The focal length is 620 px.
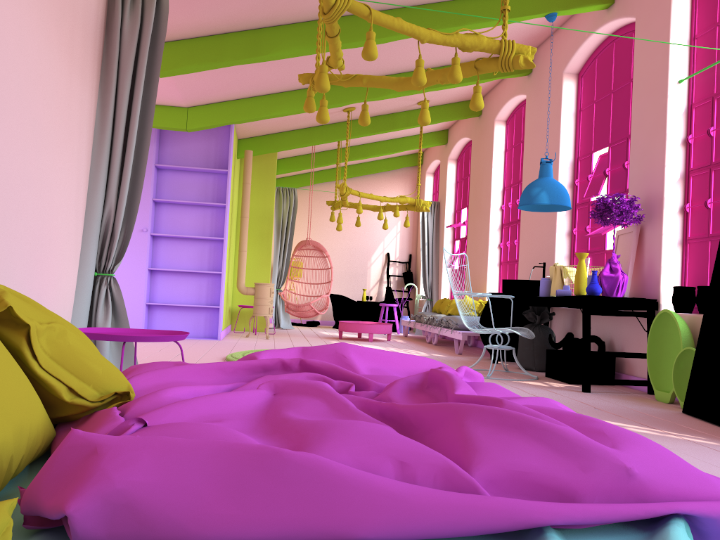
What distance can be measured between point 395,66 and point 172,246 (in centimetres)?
387

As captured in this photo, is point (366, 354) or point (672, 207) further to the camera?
point (672, 207)

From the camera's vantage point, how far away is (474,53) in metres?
7.96

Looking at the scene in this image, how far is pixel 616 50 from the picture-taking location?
6732 mm

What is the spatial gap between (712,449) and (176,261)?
7072 mm

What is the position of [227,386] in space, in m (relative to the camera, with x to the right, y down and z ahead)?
(-0.42, 0.35, 1.99)

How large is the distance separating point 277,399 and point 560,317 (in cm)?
596

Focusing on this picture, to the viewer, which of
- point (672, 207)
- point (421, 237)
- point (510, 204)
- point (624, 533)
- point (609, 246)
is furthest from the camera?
point (609, 246)

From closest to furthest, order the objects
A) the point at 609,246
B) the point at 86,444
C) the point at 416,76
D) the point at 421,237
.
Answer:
1. the point at 86,444
2. the point at 416,76
3. the point at 421,237
4. the point at 609,246

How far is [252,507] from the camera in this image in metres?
1.10

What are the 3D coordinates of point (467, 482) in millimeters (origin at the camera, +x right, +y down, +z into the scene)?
(218, 415, 1259)

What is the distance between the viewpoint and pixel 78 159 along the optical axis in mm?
3677

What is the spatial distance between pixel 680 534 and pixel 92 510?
1.14 meters

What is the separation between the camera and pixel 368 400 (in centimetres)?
181

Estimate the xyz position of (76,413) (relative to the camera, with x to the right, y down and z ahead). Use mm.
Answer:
(-781, 377, 1722)

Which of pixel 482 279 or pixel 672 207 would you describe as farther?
pixel 482 279

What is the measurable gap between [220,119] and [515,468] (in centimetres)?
720

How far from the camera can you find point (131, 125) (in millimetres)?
3991

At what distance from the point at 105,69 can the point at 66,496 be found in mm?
3641

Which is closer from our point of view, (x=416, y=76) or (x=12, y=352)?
(x=12, y=352)

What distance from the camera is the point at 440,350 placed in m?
8.86

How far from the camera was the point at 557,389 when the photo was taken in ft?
17.3

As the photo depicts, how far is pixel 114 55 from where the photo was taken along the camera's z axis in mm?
4003
